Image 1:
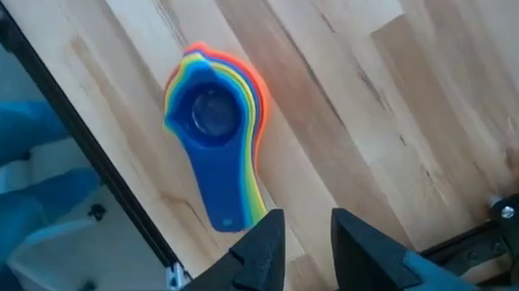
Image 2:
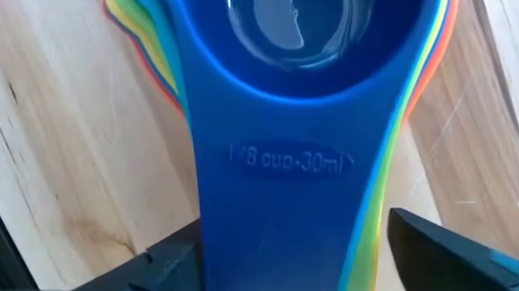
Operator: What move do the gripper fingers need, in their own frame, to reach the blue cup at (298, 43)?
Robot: left: 0.2 in, up: 2.2 in, back: 0.6 in
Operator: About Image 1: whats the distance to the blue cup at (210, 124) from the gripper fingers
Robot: about 6.5 in
